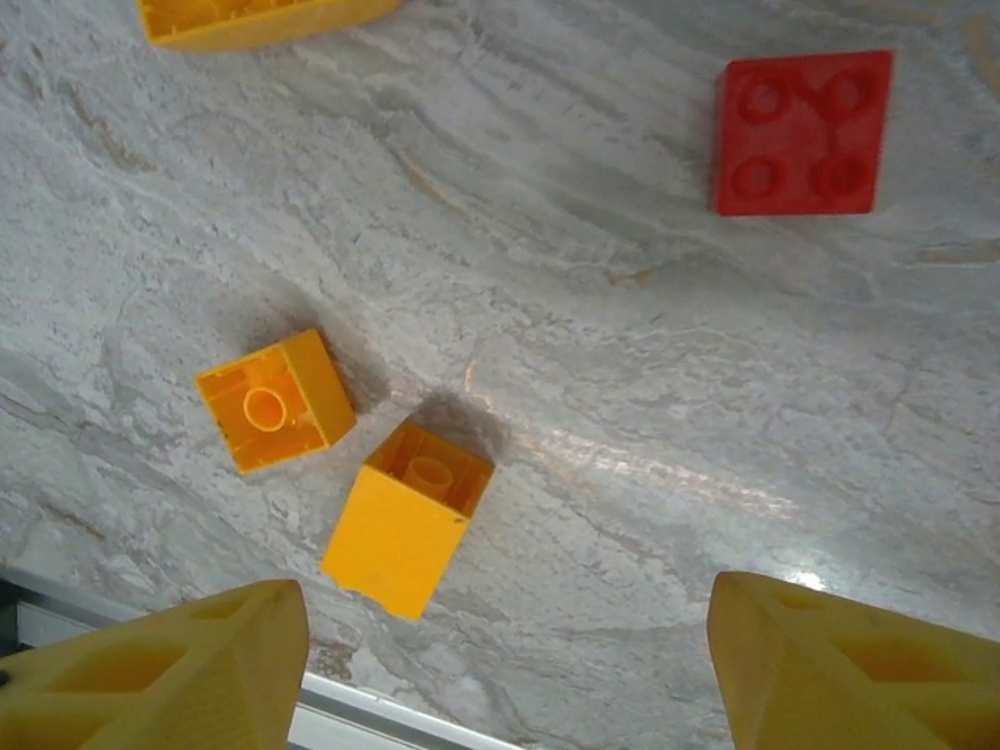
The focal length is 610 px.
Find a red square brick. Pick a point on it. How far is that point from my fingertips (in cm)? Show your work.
Where the fingertips would meet: pixel (509, 606), depth: about 9.3 cm
Red square brick: pixel (807, 133), depth: about 12.6 cm
Forward = object depth - fingertip depth = 12.6 - 9.3 = 3.3 cm
Right of the fingertips: about 6.3 cm
Down from the fingertips: about -8.6 cm
Straight-line distance = sqrt(forward^2 + right^2 + down^2) = sqrt(3.3^2 + 6.3^2 + (-8.6)^2) = 11.2 cm
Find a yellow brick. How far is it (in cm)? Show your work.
Position in the image: (403, 521)
Edge pixels: (365, 595), (444, 438)
Apparent size = sqrt((444 - 365)^2 + (595 - 438)^2) = 176 px
Physical size: about 4.9 cm
Distance from the camera = focal length * physical size / apparent size = 610 * 4.9 / 176 = 17.0 cm
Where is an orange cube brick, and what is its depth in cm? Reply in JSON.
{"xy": [274, 400], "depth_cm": 17.1}
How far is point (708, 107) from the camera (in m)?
0.145
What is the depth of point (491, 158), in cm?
15.9
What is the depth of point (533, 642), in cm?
20.1
